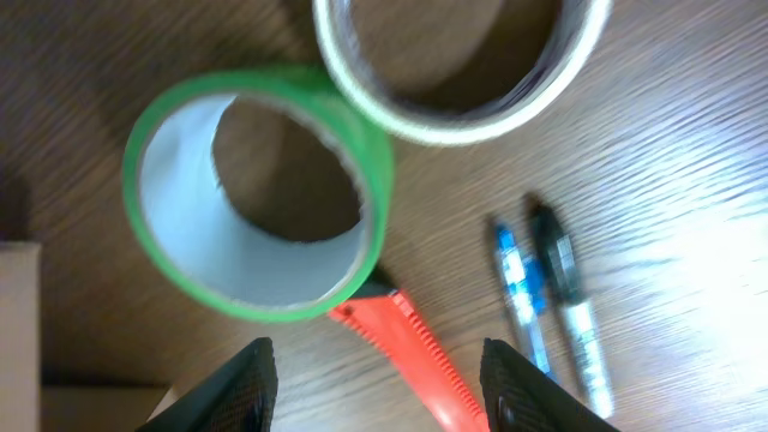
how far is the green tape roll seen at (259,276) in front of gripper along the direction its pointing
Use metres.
Around 0.064 m forward.
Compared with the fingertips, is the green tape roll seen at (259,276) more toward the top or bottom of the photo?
The green tape roll seen at (259,276) is nearer the top of the photo than the fingertips.
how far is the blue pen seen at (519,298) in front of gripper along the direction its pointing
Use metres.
Around 0.081 m forward.
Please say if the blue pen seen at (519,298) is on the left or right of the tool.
Right!
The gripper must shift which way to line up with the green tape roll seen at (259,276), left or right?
The answer is left.
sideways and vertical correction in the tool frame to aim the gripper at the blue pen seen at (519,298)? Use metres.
It's 0.066 m right and 0.042 m down in the gripper's frame.
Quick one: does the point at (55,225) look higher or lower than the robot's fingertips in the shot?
In the shot, the point at (55,225) appears higher than the robot's fingertips.
